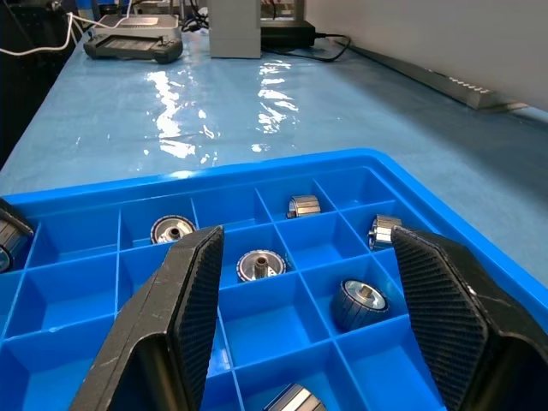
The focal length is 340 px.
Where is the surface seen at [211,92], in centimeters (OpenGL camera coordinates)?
(-10.2, 19.9, -58.4)

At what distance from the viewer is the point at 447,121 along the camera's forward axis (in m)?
0.537

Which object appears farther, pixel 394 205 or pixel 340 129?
pixel 340 129

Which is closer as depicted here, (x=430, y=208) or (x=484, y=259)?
(x=484, y=259)

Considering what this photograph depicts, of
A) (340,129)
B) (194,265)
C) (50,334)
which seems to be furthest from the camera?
(340,129)

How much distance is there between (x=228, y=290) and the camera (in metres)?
0.197

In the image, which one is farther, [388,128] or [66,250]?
[388,128]

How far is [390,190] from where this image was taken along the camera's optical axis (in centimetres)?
28.0

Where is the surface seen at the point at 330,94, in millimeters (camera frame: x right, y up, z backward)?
(107, 202, -608)

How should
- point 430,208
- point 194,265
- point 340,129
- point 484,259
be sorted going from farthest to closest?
point 340,129, point 430,208, point 484,259, point 194,265

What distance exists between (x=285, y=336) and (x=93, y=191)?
0.159m

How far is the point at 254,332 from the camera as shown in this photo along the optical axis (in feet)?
0.675

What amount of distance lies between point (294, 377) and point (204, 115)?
40.8 centimetres

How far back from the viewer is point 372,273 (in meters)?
0.224

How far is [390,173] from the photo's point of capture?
285 millimetres

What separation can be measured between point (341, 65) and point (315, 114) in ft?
1.064

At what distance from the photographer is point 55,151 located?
39.4cm

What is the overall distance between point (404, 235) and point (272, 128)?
0.392m

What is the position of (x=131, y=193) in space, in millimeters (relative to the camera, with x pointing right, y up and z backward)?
(-98, 10, -237)

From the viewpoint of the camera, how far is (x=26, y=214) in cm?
22.1

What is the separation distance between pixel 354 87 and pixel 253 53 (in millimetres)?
270

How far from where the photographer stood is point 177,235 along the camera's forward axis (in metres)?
0.230

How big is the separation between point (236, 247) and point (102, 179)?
19.5cm
